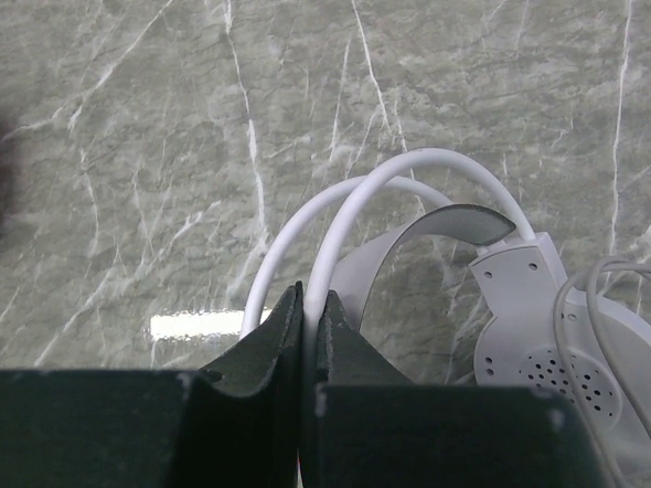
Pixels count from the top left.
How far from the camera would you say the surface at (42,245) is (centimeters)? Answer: 31.7 centimeters
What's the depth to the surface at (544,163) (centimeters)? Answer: 29.8 centimeters
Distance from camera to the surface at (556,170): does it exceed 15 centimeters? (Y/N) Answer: Y
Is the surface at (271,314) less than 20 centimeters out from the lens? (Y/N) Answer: Y
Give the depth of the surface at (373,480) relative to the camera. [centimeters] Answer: 2.9 centimeters
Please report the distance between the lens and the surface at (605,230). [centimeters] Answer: 28.5 centimeters
